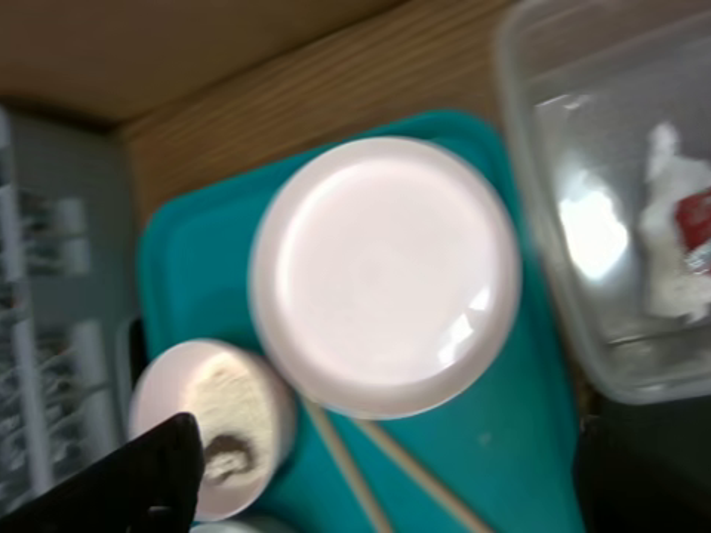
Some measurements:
[request] Tell me if the white bowl at x=384, y=273 is wider than 20 inches.
[reply] No
[request] For the log: distance between the white bowl at x=384, y=273 and the teal tray at x=493, y=441? Roughly is fine.
[reply] Approximately 5 inches
